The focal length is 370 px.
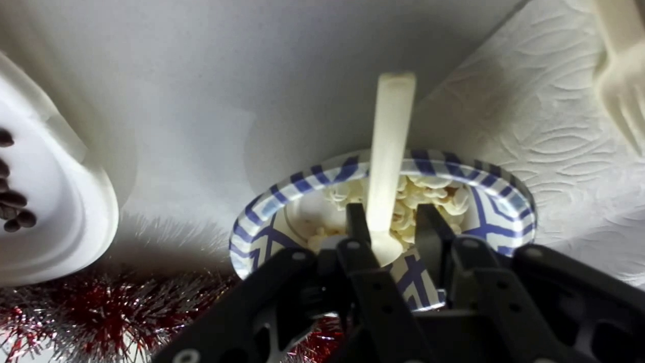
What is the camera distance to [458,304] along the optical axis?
11.9cm

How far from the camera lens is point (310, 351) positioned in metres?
0.283

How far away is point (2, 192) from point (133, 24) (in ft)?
0.419

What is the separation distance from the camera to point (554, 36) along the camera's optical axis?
0.135 m

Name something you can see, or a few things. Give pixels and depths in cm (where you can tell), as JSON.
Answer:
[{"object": "blue-and-white patterned paper bowl", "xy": [501, 220], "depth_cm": 17.3}, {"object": "pale spoon", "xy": [389, 126]}, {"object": "fork", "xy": [626, 75], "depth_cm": 14.5}]

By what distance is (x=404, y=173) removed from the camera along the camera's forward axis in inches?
5.42

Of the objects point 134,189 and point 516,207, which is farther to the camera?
point 134,189

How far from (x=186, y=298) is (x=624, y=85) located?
0.861 ft

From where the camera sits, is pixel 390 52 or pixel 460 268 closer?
pixel 460 268

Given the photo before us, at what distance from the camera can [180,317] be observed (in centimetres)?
24.6

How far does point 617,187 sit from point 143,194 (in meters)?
0.254

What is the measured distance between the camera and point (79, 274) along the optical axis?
241 mm

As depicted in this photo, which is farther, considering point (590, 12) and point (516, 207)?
point (516, 207)

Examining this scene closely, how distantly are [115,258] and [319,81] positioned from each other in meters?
0.188

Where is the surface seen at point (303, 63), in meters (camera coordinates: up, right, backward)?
(0.045, -0.007, -0.142)

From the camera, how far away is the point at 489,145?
177 millimetres

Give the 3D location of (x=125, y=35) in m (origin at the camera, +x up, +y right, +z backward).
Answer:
(0.051, -0.069, -0.132)

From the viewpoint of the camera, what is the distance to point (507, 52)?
0.140m
